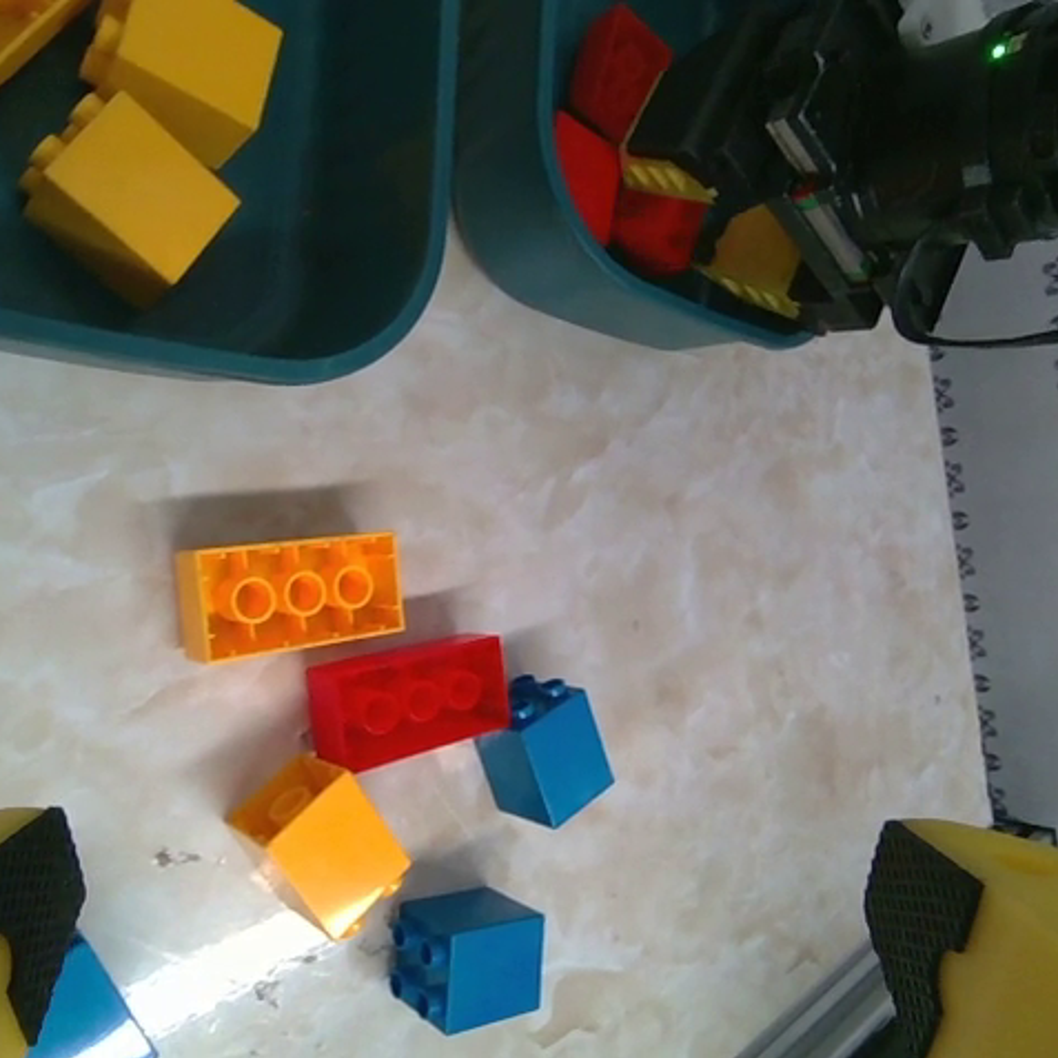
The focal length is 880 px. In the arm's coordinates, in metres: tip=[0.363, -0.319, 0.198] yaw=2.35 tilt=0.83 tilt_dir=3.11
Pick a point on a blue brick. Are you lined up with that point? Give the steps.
Blue brick: at (89, 1025)
Where the gripper would land if lowered vertically: (61, 706)
Offset right in the picture ≈ 0.003 m
Offset up in the picture ≈ -0.074 m
Picture right, in the arm's axes = (cos(yaw), sin(yaw)) = (cos(2.35), sin(2.35)) = (-0.703, 0.711)
Picture up, in the arm's axes = (-sin(yaw), cos(yaw)) = (-0.711, -0.703)
Move = offset right * picture right + offset up * picture up = 0.003 * (-0.703, 0.711) + (-0.074) * (-0.711, -0.703) = (0.051, 0.054) m
Target = tip + move = (0.363, -0.319) + (0.051, 0.054) = (0.414, -0.265) m
Length of the move = sqrt(0.051^2 + 0.054^2) = 0.074 m
Lined up (within 0.02 m)? 0.074 >= 0.02, so no
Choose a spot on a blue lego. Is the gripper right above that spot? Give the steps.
Blue lego: at (469, 952)
Where the gripper would land if lowered vertically: (61, 706)
Offset right in the picture ≈ 0.115 m
Offset up in the picture ≈ -0.081 m
Picture right, in the arm's axes = (cos(yaw), sin(yaw)) = (cos(2.35), sin(2.35)) = (-0.703, 0.711)
Picture up, in the arm's axes = (-sin(yaw), cos(yaw)) = (-0.711, -0.703)
Move = offset right * picture right + offset up * picture up = 0.115 * (-0.703, 0.711) + (-0.081) * (-0.711, -0.703) = (-0.023, 0.139) m
Target = tip + move = (0.363, -0.319) + (-0.023, 0.139) = (0.340, -0.180) m
Length of the move = sqrt((-0.023)^2 + 0.139^2) = 0.141 m
Lined up (within 0.02 m)? 0.141 >= 0.02, so no
